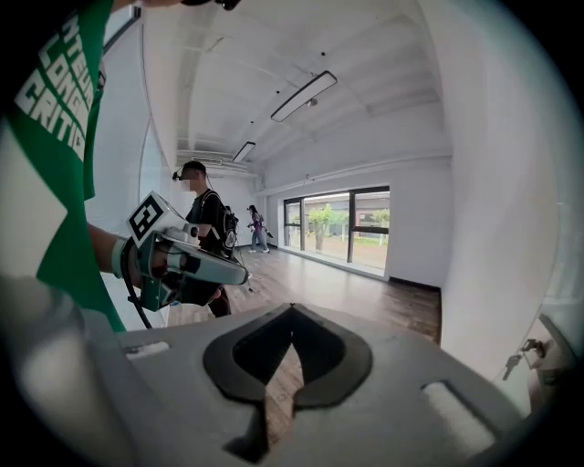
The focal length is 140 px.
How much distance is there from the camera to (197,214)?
99.3 centimetres

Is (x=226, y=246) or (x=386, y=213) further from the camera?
(x=386, y=213)

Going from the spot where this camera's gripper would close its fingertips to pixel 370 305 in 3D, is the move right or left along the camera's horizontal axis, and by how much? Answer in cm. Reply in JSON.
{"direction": "right", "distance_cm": 103.7}

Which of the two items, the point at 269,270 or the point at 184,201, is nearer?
the point at 269,270

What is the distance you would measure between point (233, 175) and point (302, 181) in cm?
247.0

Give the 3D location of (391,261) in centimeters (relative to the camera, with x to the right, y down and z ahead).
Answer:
(172.1, 48.2, 209.6)

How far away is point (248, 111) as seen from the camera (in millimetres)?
2218

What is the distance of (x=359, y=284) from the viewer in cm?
214.0

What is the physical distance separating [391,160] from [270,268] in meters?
3.083

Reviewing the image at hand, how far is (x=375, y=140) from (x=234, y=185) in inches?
164.06

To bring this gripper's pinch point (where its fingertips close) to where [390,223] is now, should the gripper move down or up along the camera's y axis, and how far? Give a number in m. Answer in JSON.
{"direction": "up", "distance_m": 0.239}

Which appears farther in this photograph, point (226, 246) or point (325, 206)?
point (325, 206)

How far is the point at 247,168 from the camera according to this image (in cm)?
428.8

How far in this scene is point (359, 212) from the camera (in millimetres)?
2733

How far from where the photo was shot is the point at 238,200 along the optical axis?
173.79 inches

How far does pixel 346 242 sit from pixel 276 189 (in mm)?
2456

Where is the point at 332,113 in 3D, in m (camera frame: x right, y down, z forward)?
(0.790, -2.439, 2.217)

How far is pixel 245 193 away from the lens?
4.571m

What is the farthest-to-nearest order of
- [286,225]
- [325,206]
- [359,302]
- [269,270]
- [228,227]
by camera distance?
[286,225] → [325,206] → [269,270] → [359,302] → [228,227]

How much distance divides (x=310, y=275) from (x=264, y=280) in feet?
2.906

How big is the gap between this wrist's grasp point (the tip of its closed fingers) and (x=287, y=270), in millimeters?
2821

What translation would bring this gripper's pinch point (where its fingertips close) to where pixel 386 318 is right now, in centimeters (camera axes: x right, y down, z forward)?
(109.2, 94.1, 117.6)

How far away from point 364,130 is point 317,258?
9.650 feet

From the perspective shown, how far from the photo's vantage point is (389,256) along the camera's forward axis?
6.952 feet

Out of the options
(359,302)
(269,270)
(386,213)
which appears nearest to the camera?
(359,302)

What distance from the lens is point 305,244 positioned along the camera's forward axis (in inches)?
157.39

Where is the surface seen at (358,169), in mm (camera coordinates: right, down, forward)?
(1180, -1183, 2254)
